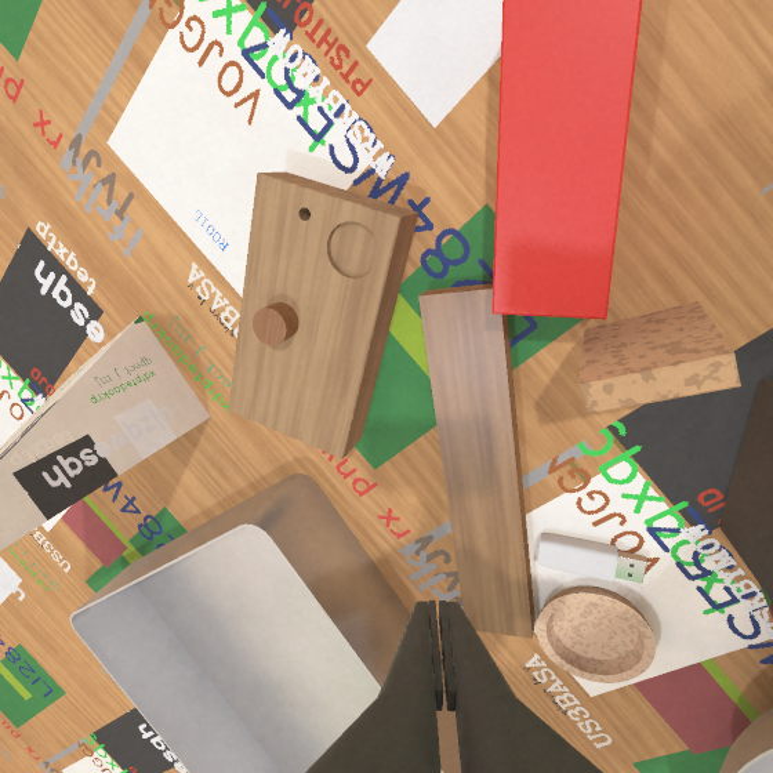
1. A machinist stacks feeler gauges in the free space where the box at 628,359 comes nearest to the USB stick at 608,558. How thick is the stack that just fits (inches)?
4
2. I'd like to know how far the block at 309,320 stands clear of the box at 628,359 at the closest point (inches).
3
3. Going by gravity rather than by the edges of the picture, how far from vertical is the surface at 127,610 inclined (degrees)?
0
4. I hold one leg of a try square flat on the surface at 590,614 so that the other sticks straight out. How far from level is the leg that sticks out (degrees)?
90
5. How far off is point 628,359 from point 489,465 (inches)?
4
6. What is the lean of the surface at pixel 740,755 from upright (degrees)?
10
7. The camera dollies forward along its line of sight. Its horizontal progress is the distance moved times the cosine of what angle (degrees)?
61
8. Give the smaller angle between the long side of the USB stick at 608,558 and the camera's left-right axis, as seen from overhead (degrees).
1
